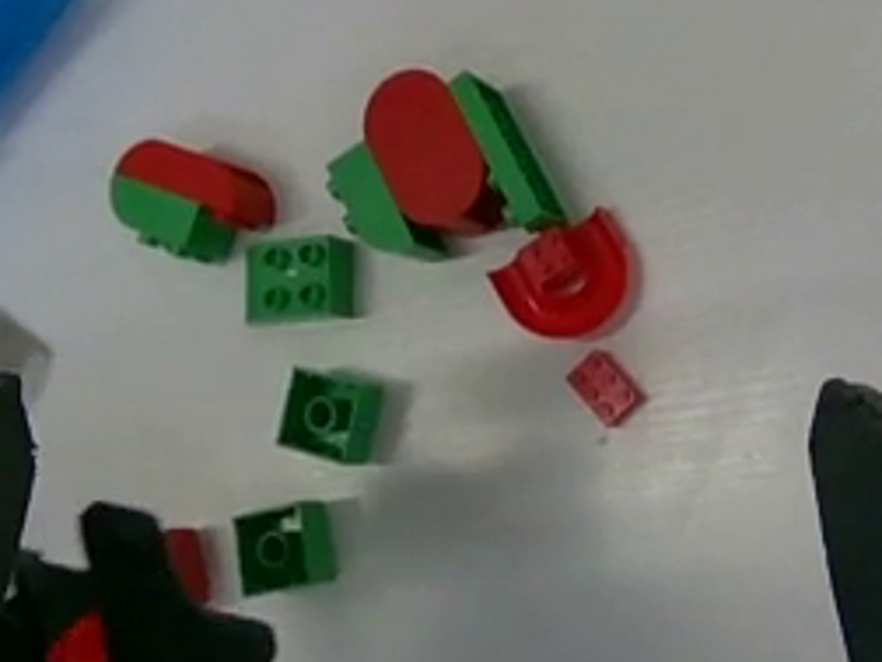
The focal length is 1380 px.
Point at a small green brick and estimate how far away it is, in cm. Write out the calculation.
Pixel: (302, 281)
Edge pixels: (246, 280), (355, 280)
Span in the image = 355 − 246 = 109 px
True span ≈ 4.4 cm
Distance from the camera = focal length × true span / span in the image = 1380 × 4.4 / 109 = 55.7 cm
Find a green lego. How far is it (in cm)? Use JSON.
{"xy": [533, 204], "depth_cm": 49.2}
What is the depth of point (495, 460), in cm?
51.5
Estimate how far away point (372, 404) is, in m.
0.527
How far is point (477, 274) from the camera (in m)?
0.530
